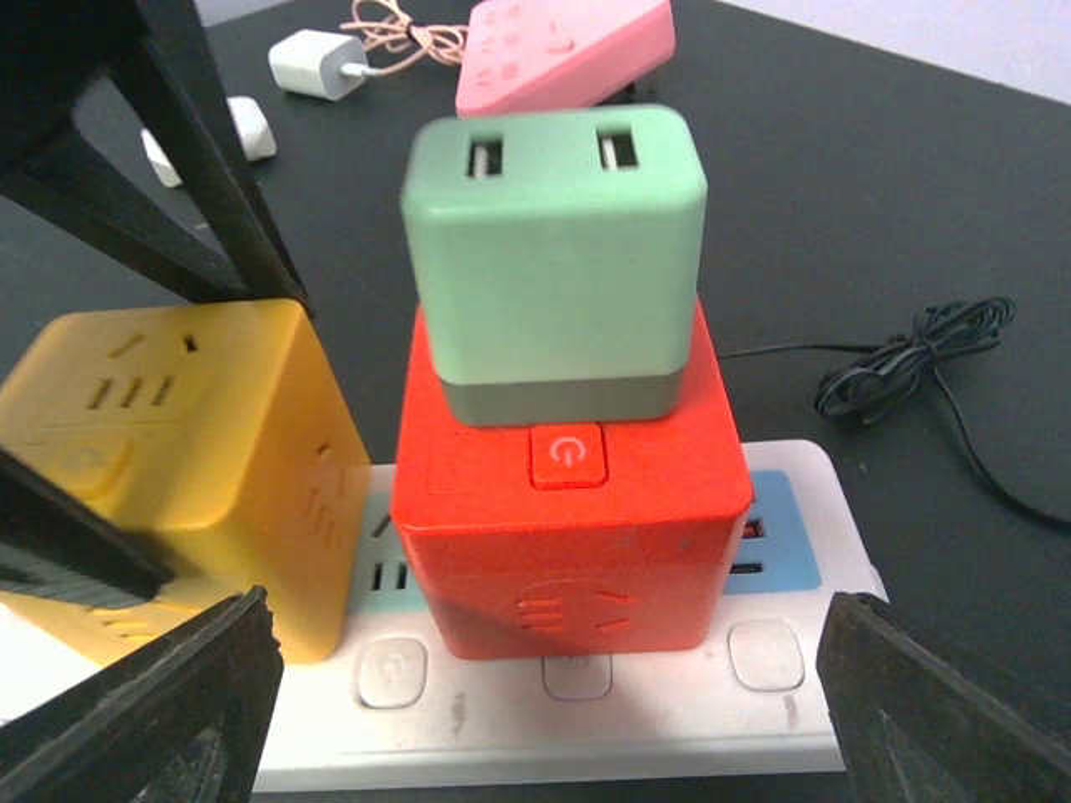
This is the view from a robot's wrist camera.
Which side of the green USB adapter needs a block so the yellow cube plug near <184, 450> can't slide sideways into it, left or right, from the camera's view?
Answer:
Left.
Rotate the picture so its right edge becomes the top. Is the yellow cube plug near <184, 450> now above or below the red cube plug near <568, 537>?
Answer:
Below.
